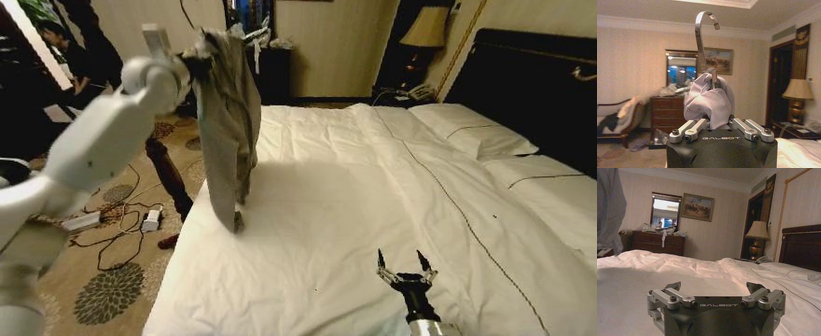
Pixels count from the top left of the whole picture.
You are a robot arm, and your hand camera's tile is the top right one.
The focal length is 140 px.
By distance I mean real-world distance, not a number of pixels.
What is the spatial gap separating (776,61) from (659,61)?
2849 millimetres

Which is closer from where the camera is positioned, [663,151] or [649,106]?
[663,151]

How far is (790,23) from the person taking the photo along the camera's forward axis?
278.3 cm

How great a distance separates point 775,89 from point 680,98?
2346 mm

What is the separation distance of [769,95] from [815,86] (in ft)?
4.222

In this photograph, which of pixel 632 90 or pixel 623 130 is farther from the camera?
pixel 632 90

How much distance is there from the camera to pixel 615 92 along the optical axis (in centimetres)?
308.1

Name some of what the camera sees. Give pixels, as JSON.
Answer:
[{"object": "hanger", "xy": [700, 45]}]

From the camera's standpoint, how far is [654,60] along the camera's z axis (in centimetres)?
315.5

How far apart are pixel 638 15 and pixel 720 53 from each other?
194.8cm

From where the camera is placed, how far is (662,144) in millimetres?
2526

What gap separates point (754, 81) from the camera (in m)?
3.557

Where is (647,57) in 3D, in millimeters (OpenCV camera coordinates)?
(-1416, -642, 3130)

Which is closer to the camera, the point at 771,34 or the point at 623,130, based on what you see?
the point at 623,130

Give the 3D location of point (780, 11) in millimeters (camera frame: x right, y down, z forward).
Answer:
(1285, -1342, 2476)

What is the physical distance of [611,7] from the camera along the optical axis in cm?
254.4

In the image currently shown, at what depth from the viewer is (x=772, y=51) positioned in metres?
3.392

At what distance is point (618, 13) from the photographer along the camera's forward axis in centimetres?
279.3
